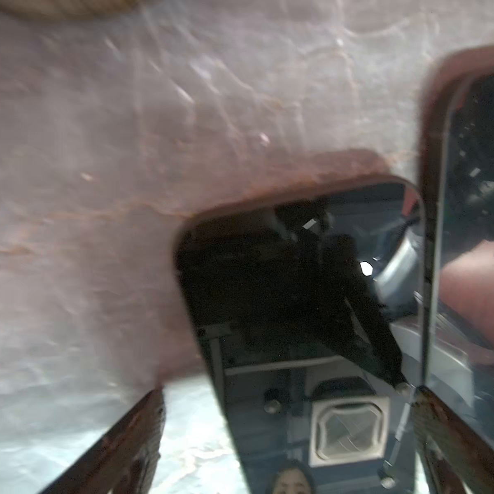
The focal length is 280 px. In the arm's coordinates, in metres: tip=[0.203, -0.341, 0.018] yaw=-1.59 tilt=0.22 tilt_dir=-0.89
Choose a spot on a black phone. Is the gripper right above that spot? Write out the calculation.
Black phone: at (302, 320)
Where the gripper would land: (284, 400)
Gap right in the picture: about 0.005 m
Gap up in the picture: about 0.029 m
Picture right, in the arm's axes = (cos(yaw), sin(yaw)) = (cos(-1.59), sin(-1.59)) = (-0.019, -1.000)
Picture up, in the arm's axes = (-sin(yaw), cos(yaw)) = (1.000, -0.019)
Move = gap right * picture right + gap up * picture up = 0.005 * (-0.019, -1.000) + 0.029 * (1.000, -0.019) = (0.029, -0.006) m
Goal = tip + move = (0.203, -0.341) + (0.029, -0.006) = (0.232, -0.347) m
Length of the move = sqrt(0.029^2 + (-0.006)^2) = 0.030 m
Lined up (within 0.02 m)? 0.030 >= 0.02, so no
